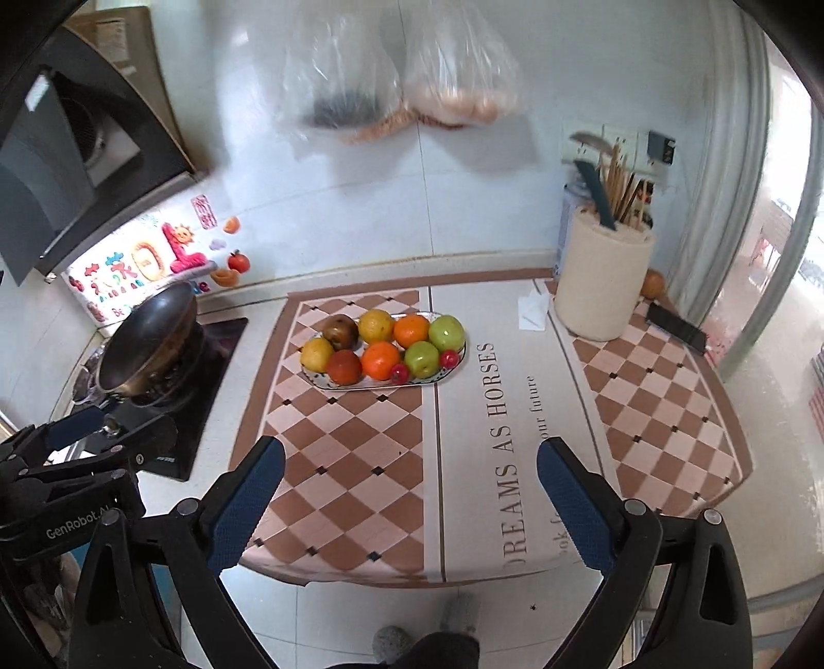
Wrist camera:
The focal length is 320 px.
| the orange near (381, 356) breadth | 5 cm. |
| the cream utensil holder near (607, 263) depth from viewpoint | 40 cm. |
